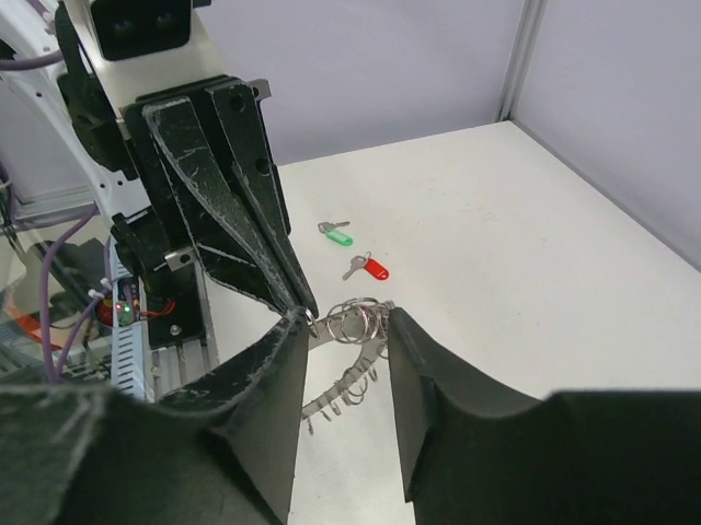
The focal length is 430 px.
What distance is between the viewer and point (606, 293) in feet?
1.996

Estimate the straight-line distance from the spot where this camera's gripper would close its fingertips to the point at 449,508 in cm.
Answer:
8.4

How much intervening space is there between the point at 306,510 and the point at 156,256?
0.326m

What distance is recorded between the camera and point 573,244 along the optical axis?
67.7cm

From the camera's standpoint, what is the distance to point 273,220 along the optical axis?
21.2cm

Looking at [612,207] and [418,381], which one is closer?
[418,381]

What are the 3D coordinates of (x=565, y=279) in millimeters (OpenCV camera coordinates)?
(315, 21, 626)

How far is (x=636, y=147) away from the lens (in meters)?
0.714

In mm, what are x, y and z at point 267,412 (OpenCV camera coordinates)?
(-16, 27, 79)

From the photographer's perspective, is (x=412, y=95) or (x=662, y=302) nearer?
(x=662, y=302)

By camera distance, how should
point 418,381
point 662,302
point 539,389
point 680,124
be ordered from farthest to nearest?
point 680,124 > point 662,302 > point 539,389 > point 418,381

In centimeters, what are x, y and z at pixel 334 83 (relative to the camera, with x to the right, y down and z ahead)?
(-3.3, -34.9, 81.4)

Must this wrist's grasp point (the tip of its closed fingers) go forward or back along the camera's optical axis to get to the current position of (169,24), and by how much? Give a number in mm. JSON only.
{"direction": "forward", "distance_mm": 40}

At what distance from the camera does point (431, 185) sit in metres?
0.782

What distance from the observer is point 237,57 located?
2.360ft

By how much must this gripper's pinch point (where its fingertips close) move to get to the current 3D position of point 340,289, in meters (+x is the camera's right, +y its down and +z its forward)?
(-0.016, 0.016, 0.462)

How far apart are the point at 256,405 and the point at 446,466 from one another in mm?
31

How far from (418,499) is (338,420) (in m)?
0.412

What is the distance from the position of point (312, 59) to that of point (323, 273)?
1.342 ft

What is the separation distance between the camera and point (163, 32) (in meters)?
0.191

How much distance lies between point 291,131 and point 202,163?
68.7 cm

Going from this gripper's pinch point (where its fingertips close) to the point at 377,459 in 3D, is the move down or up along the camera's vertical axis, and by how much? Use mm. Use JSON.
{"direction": "down", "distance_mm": 189}

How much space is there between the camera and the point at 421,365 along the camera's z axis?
0.092 metres

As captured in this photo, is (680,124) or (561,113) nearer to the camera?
(680,124)

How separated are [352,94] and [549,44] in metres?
0.402

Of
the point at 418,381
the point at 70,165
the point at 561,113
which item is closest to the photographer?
the point at 418,381

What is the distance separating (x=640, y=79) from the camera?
680 mm
